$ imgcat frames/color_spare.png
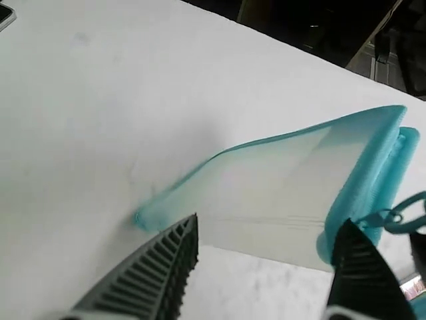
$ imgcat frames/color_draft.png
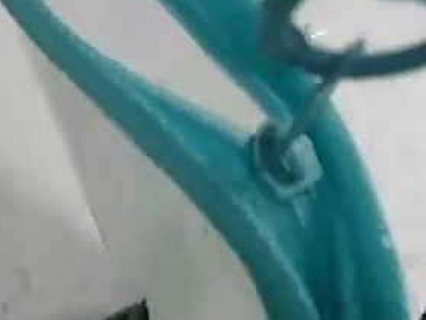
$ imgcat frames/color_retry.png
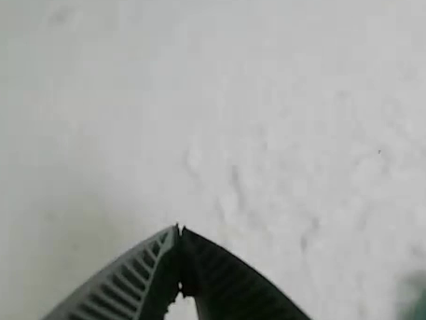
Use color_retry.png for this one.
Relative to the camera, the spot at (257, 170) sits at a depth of 273 mm.
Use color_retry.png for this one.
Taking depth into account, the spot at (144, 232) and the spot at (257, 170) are 84 mm apart.
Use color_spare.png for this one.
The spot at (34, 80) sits 378 mm from the camera.
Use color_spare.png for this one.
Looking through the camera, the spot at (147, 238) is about 308 mm away.
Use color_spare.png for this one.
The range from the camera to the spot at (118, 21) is 456 mm.
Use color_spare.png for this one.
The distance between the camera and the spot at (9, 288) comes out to 265 mm.
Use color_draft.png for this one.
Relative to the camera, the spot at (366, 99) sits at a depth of 420 mm.
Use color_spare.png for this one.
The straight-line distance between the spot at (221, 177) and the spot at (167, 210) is 71 mm.
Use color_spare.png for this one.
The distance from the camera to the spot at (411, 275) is 346 mm.
